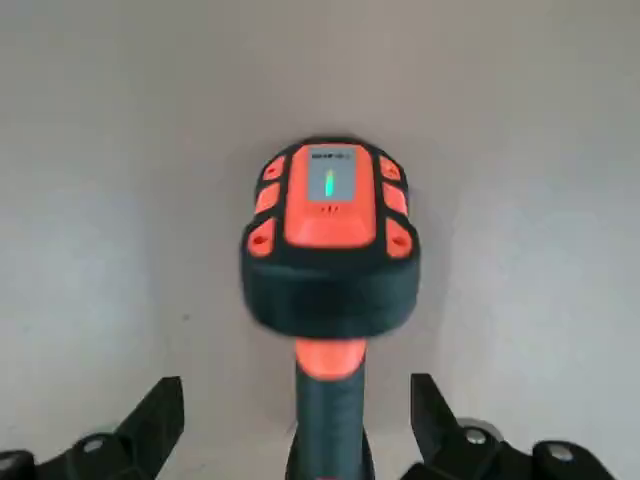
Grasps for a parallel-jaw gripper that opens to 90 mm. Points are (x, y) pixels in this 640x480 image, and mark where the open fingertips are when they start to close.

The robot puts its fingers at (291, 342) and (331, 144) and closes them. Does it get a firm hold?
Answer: Yes

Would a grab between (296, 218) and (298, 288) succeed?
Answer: No

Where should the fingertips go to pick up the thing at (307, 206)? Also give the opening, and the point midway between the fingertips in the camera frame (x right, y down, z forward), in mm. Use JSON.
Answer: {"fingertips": [[335, 143], [341, 347]], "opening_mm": 88, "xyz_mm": [7, 5, 160]}

